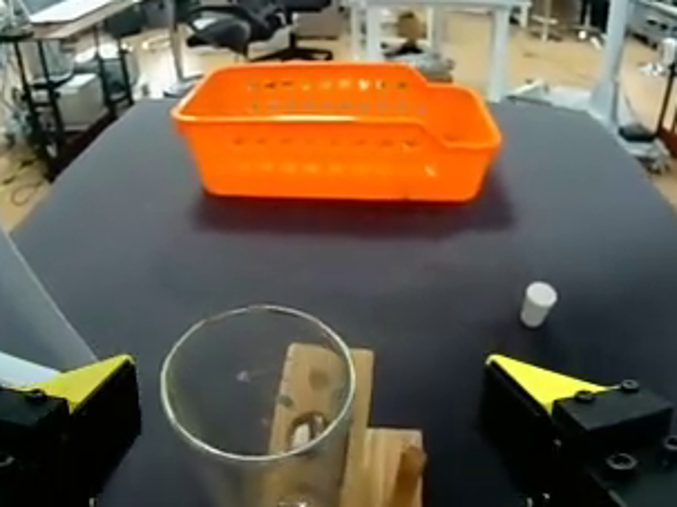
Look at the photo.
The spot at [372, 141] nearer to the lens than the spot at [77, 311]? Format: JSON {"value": false}
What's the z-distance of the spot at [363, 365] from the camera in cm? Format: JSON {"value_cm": 19.8}
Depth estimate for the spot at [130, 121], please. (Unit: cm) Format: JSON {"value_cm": 59.8}
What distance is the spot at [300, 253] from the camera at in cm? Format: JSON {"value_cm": 38.5}
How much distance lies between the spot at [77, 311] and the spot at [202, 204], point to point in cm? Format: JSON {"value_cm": 16.3}
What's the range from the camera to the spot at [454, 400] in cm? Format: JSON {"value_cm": 27.6}
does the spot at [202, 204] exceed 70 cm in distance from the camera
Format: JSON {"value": false}
